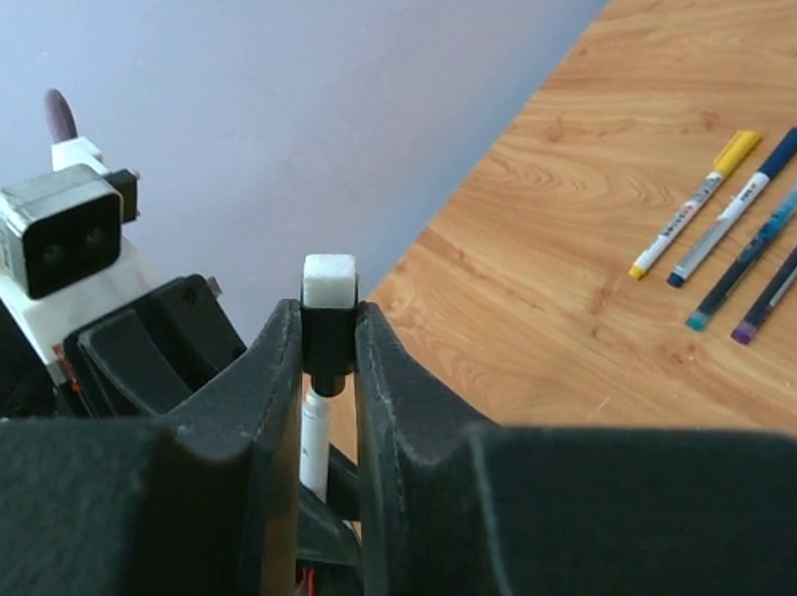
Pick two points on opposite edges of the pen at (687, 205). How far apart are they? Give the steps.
Actual size: about 14.1 cm
Edge pixels: (629, 274), (751, 132)
Apparent size = sqrt((751 - 629)^2 + (274 - 132)^2) = 187 px
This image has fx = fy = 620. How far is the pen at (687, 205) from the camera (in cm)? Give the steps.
Depth = focal length * actual size / apparent size = 620 * 14.1 / 187 = 46.7 cm
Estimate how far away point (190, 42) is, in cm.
72.4
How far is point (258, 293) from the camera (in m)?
0.82
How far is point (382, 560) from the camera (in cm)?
6.9
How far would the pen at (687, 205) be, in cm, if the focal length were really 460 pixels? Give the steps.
Depth = focal length * actual size / apparent size = 460 * 14.1 / 187 = 34.7 cm
